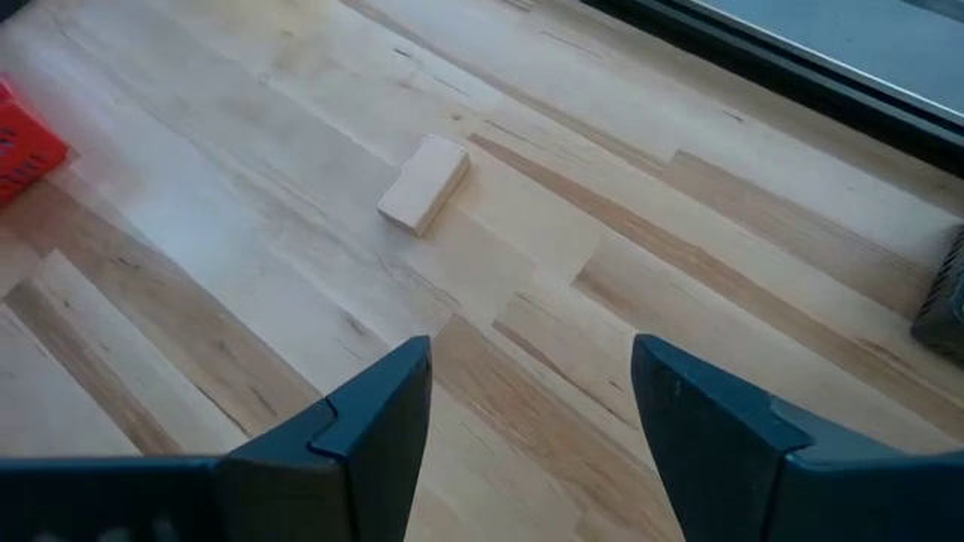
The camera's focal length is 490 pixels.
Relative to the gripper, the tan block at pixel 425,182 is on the left.
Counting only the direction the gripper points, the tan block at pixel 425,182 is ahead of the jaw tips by 20.4 centimeters.
